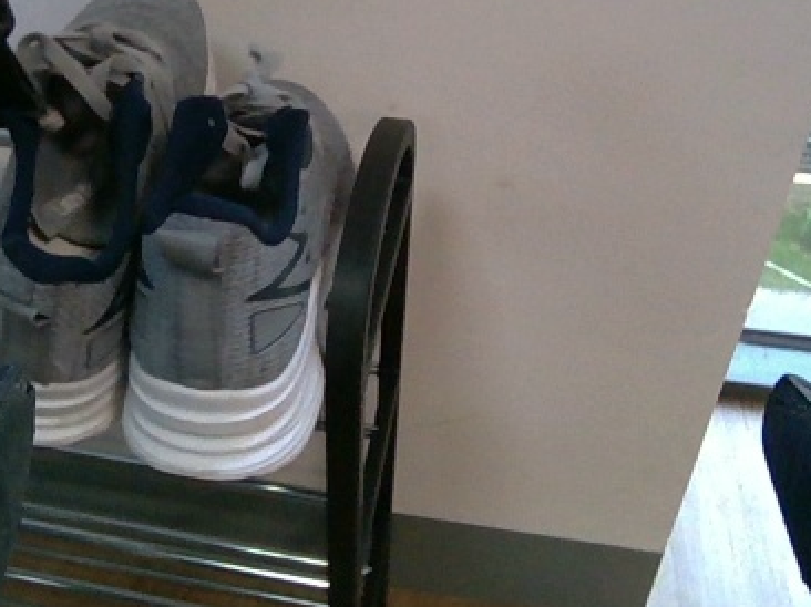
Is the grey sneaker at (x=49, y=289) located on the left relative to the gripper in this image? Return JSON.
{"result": true}
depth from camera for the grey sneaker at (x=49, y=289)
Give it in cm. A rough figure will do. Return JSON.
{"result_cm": 35}
